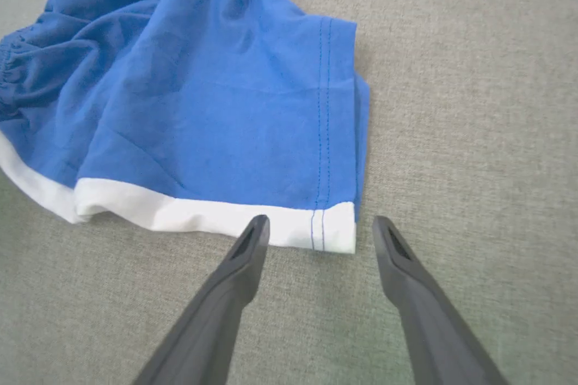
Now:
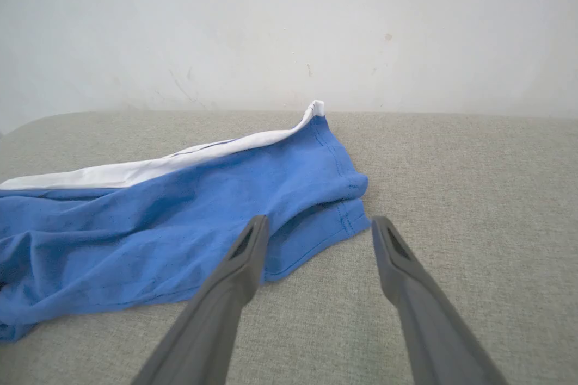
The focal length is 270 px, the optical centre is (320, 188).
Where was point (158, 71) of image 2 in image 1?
out of view
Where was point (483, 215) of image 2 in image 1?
[565, 14]
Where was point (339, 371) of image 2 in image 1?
[404, 137]
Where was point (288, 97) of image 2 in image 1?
out of view
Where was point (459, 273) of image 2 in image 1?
[536, 60]
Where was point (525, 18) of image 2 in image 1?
out of view
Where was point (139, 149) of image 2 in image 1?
out of view
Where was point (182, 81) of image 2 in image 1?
out of view
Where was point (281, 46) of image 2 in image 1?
out of view
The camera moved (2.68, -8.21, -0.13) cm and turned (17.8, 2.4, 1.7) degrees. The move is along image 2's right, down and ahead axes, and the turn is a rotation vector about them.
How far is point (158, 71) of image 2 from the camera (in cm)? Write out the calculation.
Match in image 1: out of view, so can't triangulate
Depth by eye ≈ 49.6 cm
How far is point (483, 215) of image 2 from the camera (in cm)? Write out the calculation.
Match in image 1: (565, 14)
Lens distortion: too large to triangulate
Depth by eye ≈ 20.2 cm
